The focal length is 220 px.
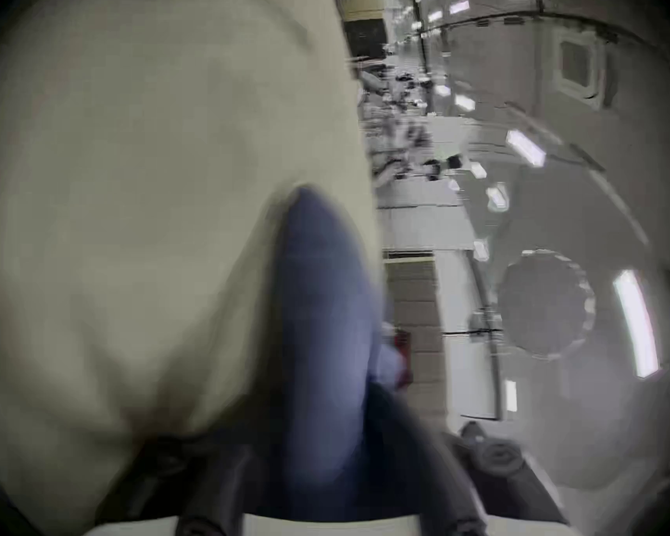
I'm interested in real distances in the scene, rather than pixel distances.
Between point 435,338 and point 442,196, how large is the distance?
3.22 meters

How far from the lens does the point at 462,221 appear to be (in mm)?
3065

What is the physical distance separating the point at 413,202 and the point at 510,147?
4.35 m

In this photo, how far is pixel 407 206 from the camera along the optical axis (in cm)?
350.2

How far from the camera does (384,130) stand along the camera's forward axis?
3.32 meters

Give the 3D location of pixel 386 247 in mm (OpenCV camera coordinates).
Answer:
(725, -284, 3037)

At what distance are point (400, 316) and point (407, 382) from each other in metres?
0.39

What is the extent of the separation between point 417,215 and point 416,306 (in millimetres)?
2480

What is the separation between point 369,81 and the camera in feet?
8.70

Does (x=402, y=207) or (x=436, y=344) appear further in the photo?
(x=402, y=207)

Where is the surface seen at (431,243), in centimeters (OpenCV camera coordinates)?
(135.8, -34.1, 291.8)

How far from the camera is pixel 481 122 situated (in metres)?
4.23

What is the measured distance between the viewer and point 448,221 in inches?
122.65

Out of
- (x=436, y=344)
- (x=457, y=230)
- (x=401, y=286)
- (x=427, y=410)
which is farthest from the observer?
(x=457, y=230)

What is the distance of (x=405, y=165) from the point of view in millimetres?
2345

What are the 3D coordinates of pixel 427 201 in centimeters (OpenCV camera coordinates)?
(159.0, -115.0, 350.1)

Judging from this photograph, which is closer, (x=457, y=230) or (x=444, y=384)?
(x=444, y=384)

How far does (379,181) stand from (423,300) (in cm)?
184.5

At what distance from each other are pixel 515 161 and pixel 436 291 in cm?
653.2

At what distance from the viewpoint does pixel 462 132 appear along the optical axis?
14.768 feet

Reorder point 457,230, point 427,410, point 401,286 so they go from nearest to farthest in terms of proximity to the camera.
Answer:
1. point 427,410
2. point 401,286
3. point 457,230

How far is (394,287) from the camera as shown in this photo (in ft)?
4.48
